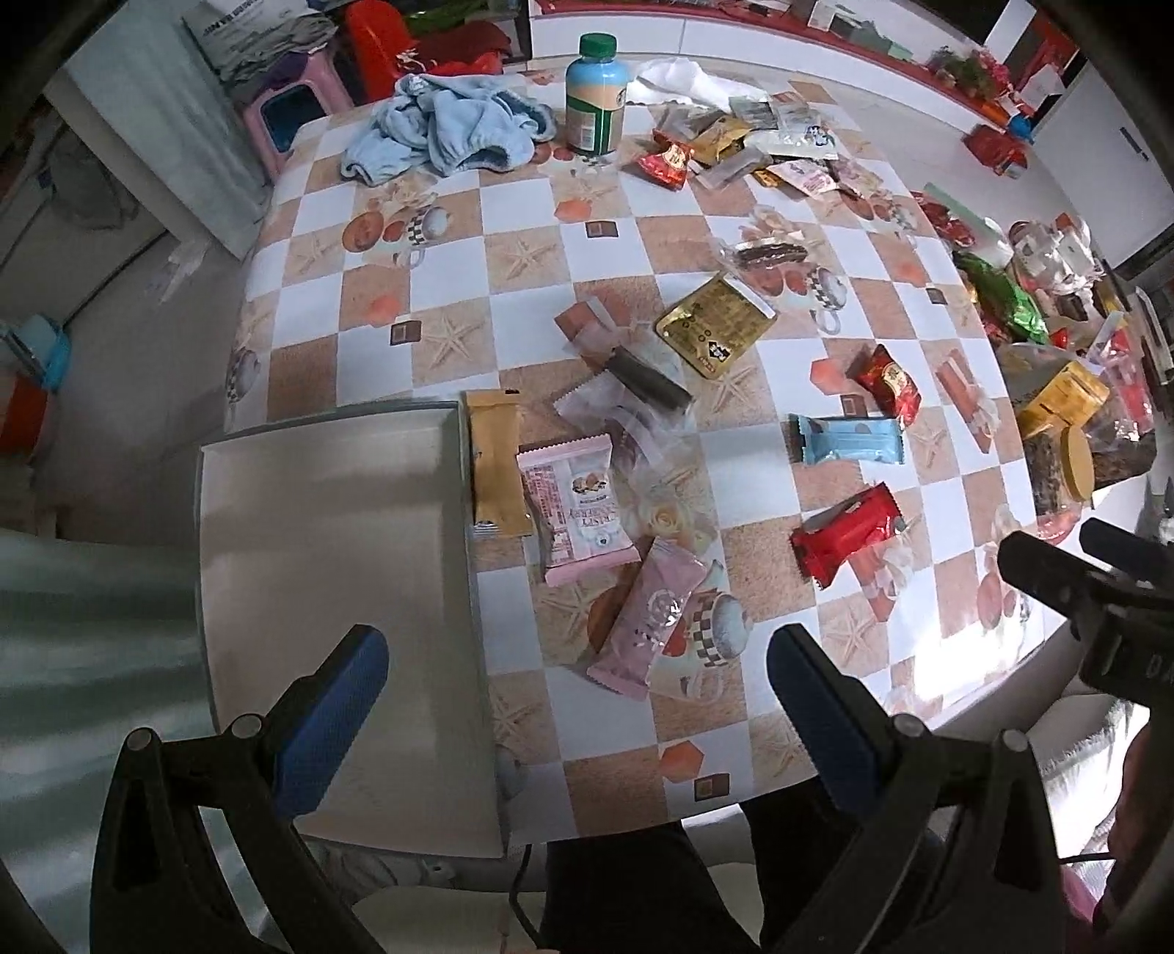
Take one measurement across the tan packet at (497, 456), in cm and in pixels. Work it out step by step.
Actual span ≈ 9.8 cm
Edges: (490, 389), (506, 536)
Span in the image = √((506 − 490)² + (536 − 389)²) = 148 px
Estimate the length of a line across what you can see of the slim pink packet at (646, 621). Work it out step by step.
Actual span ≈ 10.1 cm
Edges: (612, 690), (683, 548)
Span in the image = √((683 − 612)² + (690 − 548)²) = 159 px
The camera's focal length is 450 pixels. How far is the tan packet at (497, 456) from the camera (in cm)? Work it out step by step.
Depth = focal length × actual span ÷ span in the image = 450 × 9.8 ÷ 148 = 29.8 cm
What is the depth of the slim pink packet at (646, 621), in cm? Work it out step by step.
Depth = focal length × actual span ÷ span in the image = 450 × 10.1 ÷ 159 = 28.6 cm
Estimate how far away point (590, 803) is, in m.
0.26
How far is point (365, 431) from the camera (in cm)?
28.2
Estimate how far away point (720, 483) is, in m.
0.30
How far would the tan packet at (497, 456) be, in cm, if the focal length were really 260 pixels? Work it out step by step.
Depth = focal length × actual span ÷ span in the image = 260 × 9.8 ÷ 148 = 17.2 cm
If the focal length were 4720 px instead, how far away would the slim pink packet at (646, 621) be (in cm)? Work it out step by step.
Depth = focal length × actual span ÷ span in the image = 4720 × 10.1 ÷ 159 = 299.8 cm
